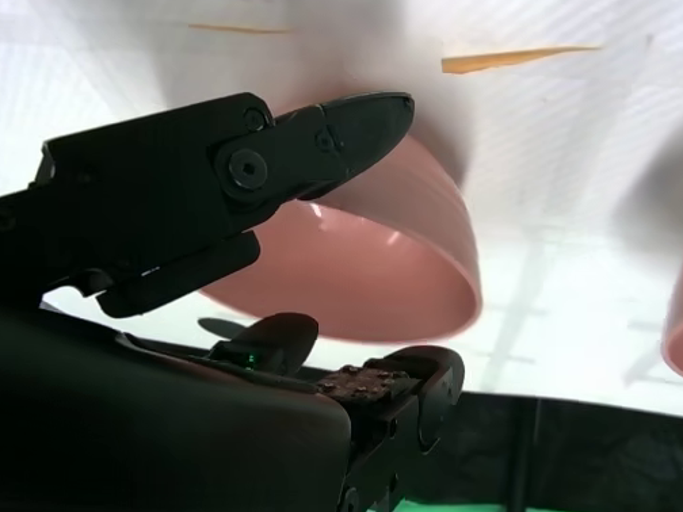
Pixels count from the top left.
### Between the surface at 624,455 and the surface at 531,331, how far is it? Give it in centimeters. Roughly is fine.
~48 cm.

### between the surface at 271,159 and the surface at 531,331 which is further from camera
The surface at 531,331.

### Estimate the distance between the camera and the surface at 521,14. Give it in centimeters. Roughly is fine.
~15 cm.

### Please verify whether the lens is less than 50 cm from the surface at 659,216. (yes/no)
Yes.

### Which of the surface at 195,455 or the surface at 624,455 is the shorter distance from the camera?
The surface at 195,455.

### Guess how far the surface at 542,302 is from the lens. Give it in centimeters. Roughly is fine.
~32 cm.

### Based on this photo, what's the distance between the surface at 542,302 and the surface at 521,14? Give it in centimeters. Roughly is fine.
~21 cm.

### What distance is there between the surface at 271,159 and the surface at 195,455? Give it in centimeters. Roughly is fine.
~5 cm.

